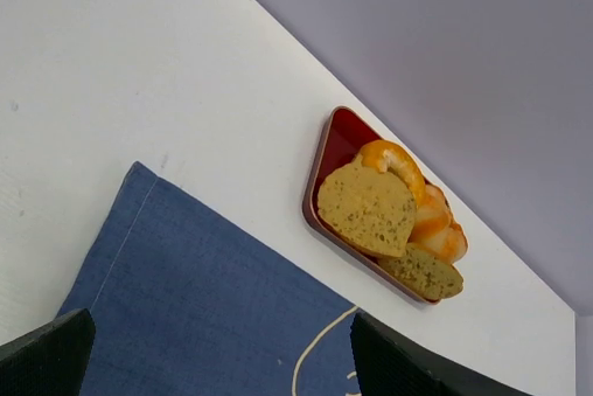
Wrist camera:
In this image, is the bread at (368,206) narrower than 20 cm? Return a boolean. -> True
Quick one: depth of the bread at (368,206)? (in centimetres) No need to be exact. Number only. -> 48
